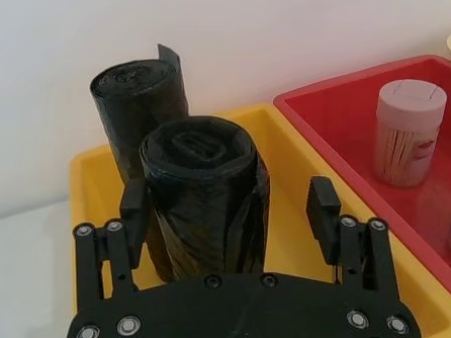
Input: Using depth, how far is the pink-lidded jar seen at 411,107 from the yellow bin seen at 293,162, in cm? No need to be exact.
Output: 10 cm
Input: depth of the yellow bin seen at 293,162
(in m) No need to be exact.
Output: 0.33 m
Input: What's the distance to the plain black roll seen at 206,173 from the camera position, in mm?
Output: 155 mm
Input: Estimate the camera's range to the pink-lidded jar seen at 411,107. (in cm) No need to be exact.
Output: 32 cm
